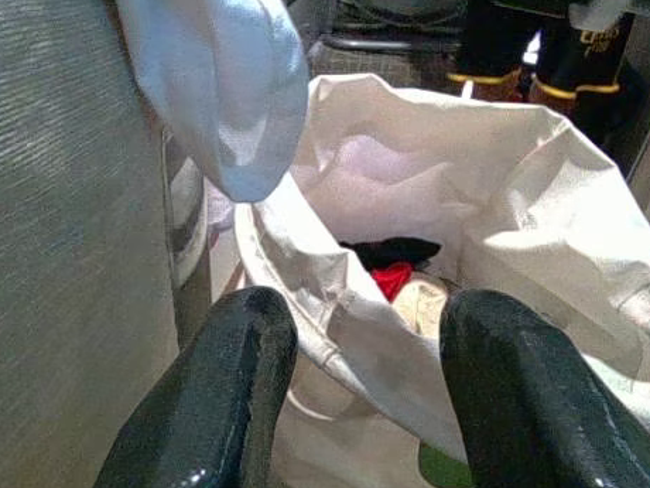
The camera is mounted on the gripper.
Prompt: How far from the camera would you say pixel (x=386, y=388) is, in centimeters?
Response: The camera is 37.4 centimeters from pixel (x=386, y=388).

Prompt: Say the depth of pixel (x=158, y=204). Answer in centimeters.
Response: Estimated at 24.5 centimeters.

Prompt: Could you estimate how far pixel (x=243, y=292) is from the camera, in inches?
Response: About 3.6 inches from the camera.

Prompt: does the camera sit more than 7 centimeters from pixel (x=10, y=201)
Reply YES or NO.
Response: YES.

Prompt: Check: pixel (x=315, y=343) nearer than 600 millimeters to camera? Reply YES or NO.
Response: YES.

